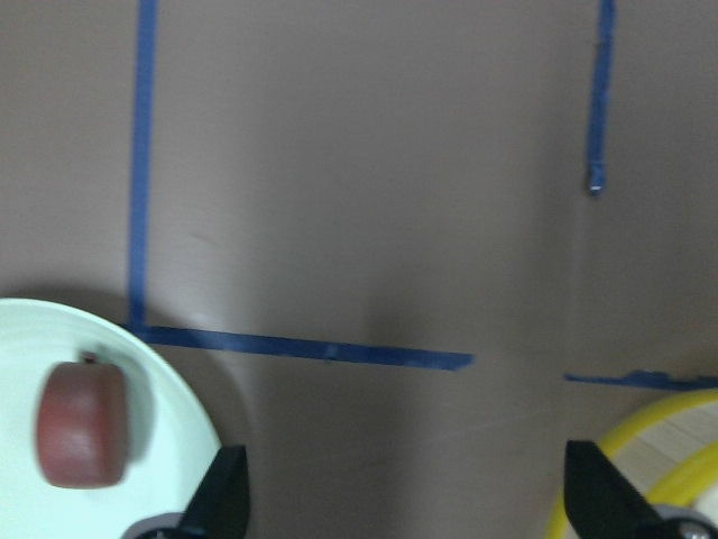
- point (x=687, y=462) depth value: 25 cm.
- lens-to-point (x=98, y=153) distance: 28 cm.
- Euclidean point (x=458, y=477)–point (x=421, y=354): 7 cm.
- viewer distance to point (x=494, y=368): 29 cm.
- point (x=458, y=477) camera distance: 30 cm.
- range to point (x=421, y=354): 29 cm.
